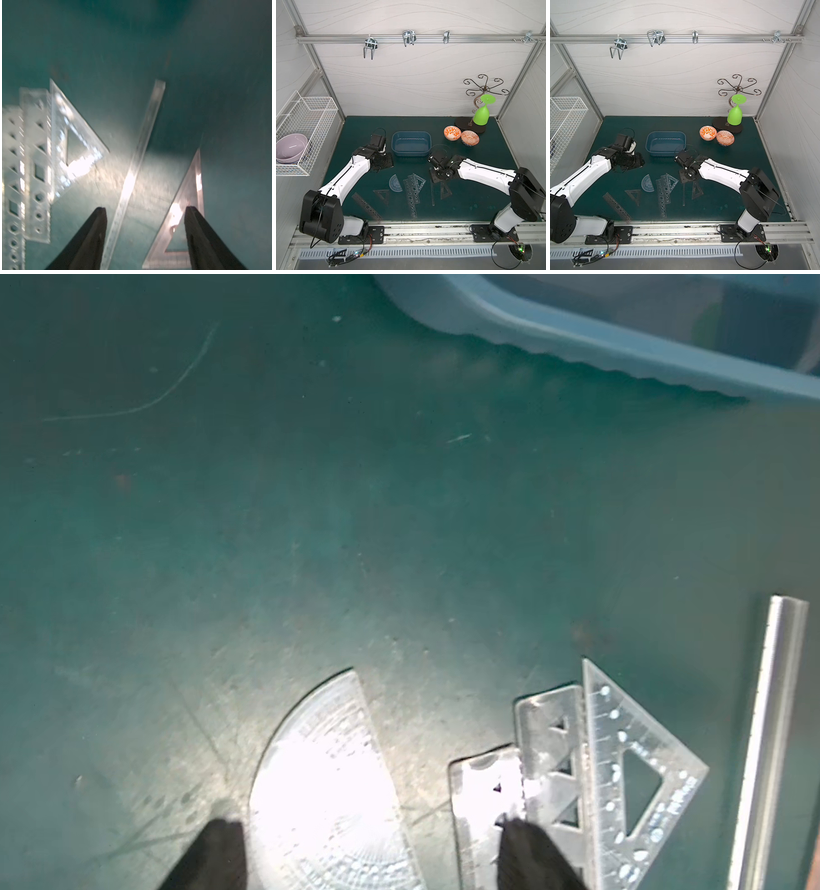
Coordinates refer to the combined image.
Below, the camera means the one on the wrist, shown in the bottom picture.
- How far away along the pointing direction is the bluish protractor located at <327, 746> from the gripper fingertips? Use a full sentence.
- Projected onto the approach axis, the distance from the fingertips to the bluish protractor located at <327, 746> comes to 9 cm.
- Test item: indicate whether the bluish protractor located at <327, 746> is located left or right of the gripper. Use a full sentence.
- With respect to the fingers, the bluish protractor located at <327, 746> is located on the left.
